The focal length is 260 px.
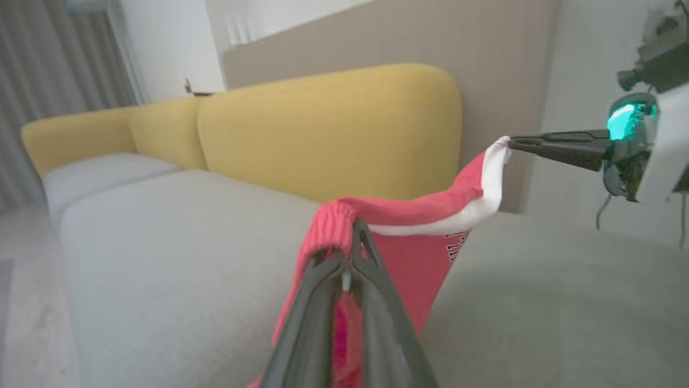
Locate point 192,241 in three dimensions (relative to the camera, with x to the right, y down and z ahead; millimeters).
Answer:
(-318, 73, 544)

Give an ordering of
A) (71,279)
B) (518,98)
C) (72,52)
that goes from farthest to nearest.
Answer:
1. (72,52)
2. (518,98)
3. (71,279)

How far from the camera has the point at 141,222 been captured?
26.10 inches

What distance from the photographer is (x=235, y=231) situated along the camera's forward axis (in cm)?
56.8

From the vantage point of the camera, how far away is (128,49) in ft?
7.503

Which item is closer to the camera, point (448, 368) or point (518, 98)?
point (448, 368)

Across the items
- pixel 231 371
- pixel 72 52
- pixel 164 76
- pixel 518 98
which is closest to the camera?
pixel 231 371

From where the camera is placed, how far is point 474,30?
68.1 cm

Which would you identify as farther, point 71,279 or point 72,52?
point 72,52

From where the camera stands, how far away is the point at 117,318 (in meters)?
0.378

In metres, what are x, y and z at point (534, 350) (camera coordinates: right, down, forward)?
(0.186, 0.142, 0.252)

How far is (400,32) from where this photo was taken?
2.626 ft

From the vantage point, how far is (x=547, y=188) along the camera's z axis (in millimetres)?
907

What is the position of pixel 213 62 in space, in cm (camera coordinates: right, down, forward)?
(-76.1, -83.0, 149.0)

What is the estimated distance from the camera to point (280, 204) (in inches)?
28.00

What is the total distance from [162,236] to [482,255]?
25.39 inches

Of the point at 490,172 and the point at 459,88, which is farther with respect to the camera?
the point at 459,88

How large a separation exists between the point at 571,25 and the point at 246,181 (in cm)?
120.3

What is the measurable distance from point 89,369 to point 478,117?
0.956 m

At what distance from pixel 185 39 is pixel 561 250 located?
2107 mm

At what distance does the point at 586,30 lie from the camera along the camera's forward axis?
28.12 inches

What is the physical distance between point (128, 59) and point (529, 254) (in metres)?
3.402

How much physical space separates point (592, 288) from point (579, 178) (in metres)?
0.716
